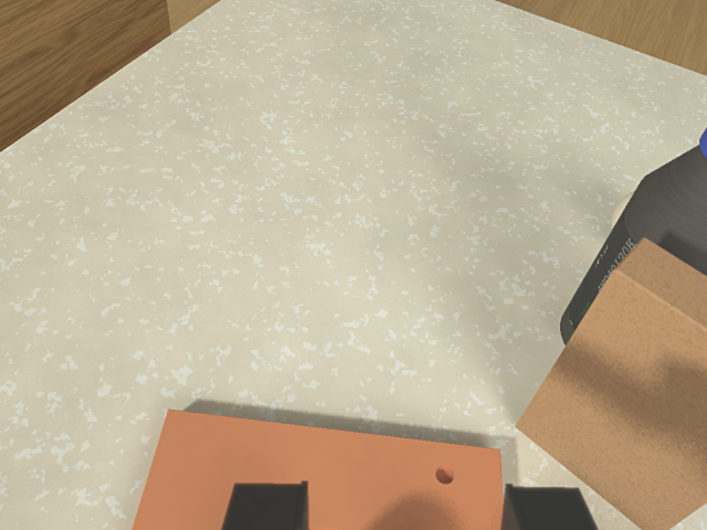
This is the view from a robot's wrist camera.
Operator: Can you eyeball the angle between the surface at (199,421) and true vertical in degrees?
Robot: 90 deg
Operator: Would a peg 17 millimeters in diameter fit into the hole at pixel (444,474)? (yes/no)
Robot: no
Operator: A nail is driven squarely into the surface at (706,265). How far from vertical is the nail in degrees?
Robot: 90 deg
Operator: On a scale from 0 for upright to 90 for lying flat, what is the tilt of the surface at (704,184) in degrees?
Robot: 25 deg
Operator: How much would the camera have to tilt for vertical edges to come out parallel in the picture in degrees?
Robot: 50 deg
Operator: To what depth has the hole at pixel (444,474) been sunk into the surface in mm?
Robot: 5 millimeters
